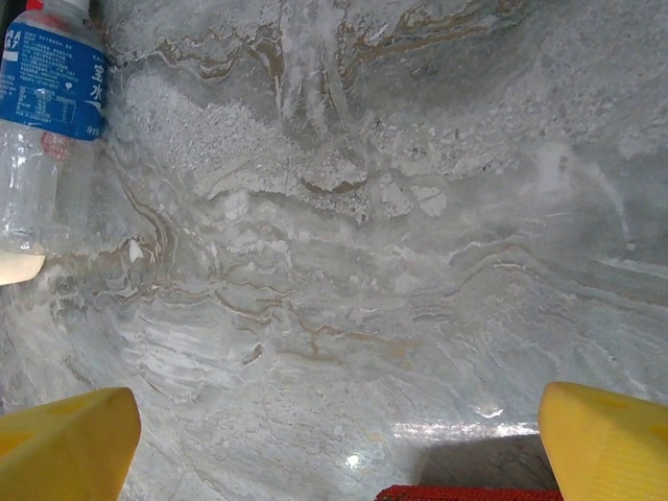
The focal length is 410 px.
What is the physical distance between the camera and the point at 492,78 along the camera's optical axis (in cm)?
15.0

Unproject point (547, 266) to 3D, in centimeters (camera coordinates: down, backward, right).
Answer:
(0.6, -14.5, 7.6)

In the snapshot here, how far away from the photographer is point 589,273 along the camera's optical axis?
0.14 m

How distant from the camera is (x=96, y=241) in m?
0.37

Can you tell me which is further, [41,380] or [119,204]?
[41,380]

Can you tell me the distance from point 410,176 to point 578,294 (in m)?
0.08

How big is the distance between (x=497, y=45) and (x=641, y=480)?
139mm

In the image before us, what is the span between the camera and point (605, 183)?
0.13m

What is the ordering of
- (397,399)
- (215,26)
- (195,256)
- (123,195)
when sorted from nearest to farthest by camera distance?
1. (397,399)
2. (215,26)
3. (195,256)
4. (123,195)

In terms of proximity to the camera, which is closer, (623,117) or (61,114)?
(623,117)

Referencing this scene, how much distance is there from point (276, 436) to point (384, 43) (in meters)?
0.22

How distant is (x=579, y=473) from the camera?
80 millimetres

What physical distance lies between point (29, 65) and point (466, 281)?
32.3 cm

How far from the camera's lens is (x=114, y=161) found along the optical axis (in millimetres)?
332

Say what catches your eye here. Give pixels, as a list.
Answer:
- red glittery tube (464,493)

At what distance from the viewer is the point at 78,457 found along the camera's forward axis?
0.243 feet

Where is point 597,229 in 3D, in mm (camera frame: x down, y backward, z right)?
(-7, -135, 87)

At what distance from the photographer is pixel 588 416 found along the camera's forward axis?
77 millimetres
